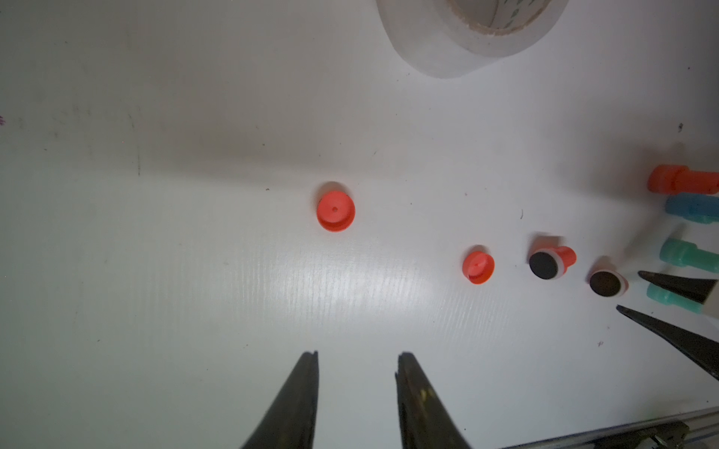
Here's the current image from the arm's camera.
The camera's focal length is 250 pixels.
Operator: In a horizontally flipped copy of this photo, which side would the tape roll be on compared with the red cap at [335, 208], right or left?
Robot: left
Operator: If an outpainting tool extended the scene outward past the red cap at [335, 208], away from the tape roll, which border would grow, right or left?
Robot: left
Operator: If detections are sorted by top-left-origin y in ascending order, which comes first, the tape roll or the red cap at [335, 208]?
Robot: the tape roll
